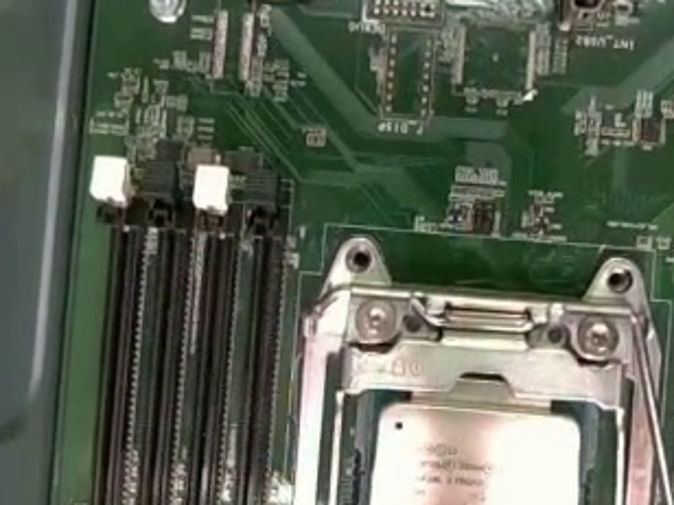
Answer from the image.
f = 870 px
Operator: I'd like the distance from the camera to the cpu at (473, 479). No need to be exact.
Robot: 177 mm.
Operator: I'd like the distance from the camera to the spot at (351, 151). No need to be exact.
Robot: 187 mm.
Operator: I'd like the distance from the camera to the spot at (478, 66). No need to be exact.
Robot: 185 mm.
Operator: I'd like the distance from the camera to the spot at (22, 162). No need to be exact.
Robot: 174 mm.
Operator: I'd like the distance from the camera to the spot at (482, 488). No need to be exact.
Robot: 177 mm.
Operator: I'd like the distance from the camera to the spot at (368, 442). No need to be exact.
Robot: 184 mm.
Operator: Give me the direct distance from the cpu at (473, 479) to the spot at (478, 66). No need to be exact.
Robot: 87 mm.
Operator: Checking: how far is the spot at (620, 116) from my camera right now? No need to be exact.
Robot: 182 mm.
